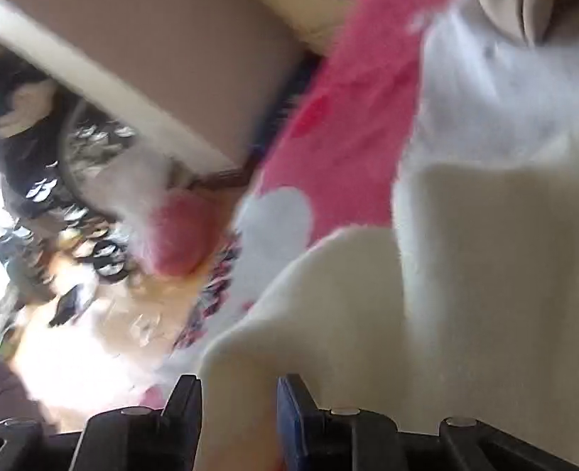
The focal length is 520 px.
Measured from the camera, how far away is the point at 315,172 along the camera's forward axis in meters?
0.358

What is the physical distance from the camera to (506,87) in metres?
0.268

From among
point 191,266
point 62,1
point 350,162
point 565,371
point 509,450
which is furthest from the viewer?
point 191,266

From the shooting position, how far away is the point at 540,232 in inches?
7.76

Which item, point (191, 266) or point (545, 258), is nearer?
point (545, 258)

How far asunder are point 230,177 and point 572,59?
50.74 inches

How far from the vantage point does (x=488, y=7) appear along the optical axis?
0.910 feet

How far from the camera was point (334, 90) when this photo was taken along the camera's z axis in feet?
1.288

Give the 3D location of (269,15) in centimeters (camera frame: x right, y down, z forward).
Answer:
(-4.7, -63.0, 143.8)

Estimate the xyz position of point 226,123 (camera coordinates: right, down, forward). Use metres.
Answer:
(-0.168, -0.309, 1.435)

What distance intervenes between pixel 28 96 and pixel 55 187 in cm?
35.8

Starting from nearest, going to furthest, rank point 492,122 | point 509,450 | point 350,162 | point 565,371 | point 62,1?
point 509,450, point 565,371, point 492,122, point 350,162, point 62,1

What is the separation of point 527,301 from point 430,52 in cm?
19.6

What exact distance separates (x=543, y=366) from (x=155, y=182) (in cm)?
139.3

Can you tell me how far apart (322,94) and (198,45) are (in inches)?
41.58

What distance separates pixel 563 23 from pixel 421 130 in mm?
106

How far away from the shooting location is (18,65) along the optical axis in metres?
1.383

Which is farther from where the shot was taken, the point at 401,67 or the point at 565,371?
the point at 401,67

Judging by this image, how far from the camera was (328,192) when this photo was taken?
0.339 meters

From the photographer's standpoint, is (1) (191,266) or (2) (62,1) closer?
(2) (62,1)

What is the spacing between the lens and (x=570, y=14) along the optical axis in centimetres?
23.8

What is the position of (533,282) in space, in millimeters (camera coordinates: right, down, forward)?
(95, 17, 190)

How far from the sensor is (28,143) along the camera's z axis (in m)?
1.531
